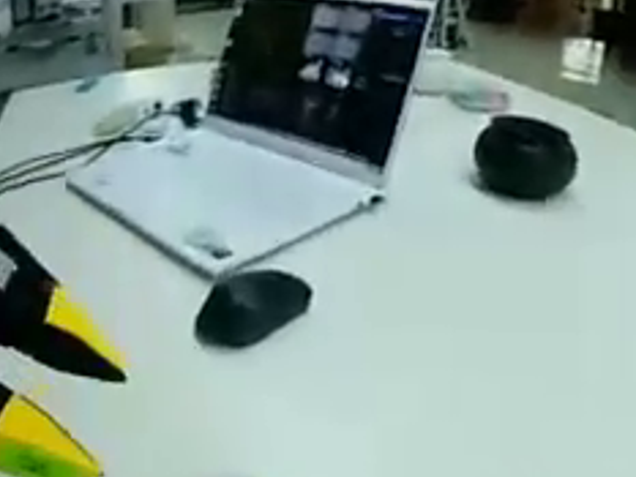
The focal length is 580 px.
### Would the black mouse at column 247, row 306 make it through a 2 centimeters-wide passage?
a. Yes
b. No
b

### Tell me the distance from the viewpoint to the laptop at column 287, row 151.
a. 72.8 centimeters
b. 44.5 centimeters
a

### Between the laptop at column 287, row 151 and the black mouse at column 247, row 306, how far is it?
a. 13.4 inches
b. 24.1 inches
a

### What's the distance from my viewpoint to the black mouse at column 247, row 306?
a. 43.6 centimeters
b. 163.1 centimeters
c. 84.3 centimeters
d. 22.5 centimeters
a

